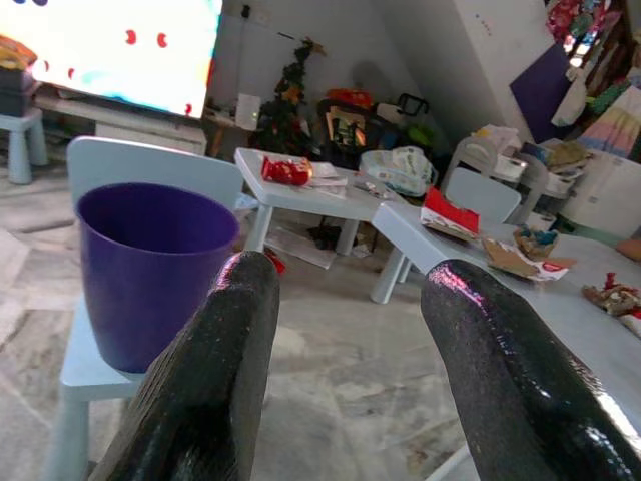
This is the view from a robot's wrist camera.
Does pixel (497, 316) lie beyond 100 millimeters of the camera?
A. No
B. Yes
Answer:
A.
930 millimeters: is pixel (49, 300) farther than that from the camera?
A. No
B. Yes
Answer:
B.
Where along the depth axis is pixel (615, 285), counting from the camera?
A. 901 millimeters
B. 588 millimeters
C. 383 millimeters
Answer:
B.
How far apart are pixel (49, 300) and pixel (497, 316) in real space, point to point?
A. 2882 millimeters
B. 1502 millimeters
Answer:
B.
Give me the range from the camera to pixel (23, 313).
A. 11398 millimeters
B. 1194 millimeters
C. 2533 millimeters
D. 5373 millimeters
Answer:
B.
